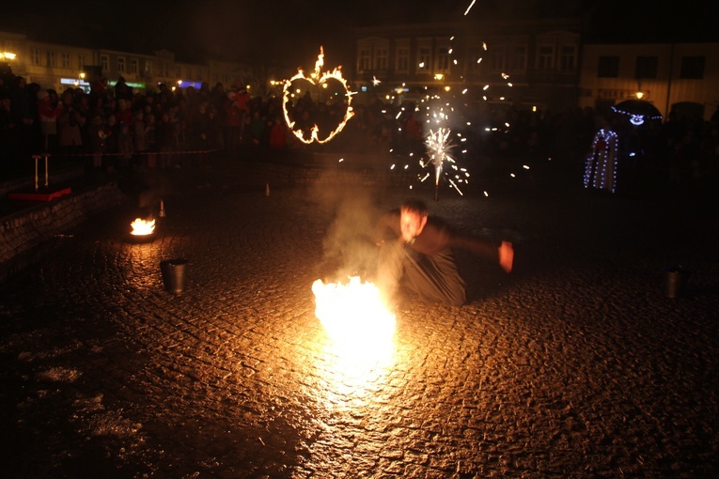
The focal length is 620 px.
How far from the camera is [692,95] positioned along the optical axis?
41594 millimetres

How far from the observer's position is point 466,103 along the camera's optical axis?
23.3 m

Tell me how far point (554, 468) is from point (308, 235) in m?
7.44

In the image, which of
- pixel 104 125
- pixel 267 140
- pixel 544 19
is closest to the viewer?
pixel 104 125

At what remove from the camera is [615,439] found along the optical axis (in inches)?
175

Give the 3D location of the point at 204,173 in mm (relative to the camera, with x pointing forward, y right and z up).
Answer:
(18266, -4589, 1961)

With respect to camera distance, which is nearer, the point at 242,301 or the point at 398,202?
the point at 242,301

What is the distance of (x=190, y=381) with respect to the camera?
204 inches

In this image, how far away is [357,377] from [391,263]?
7.82 ft

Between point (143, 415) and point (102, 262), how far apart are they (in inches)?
191

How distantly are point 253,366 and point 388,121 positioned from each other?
18688 mm

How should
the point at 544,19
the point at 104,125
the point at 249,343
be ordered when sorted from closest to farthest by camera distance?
the point at 249,343 → the point at 104,125 → the point at 544,19

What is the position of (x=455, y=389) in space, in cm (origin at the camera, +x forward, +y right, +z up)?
(517, 80, -125)

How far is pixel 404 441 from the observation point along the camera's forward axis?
4.35 metres

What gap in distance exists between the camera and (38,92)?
49.3 ft

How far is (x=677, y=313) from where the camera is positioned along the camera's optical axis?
7.32 meters

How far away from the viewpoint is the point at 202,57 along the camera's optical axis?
2953 inches

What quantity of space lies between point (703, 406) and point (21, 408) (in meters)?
5.34

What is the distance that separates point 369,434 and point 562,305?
395cm

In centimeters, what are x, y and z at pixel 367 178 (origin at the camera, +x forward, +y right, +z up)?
(1912, 26, 188)

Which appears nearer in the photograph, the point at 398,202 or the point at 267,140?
the point at 398,202

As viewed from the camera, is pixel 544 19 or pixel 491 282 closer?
pixel 491 282

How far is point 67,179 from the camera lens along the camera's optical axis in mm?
13836
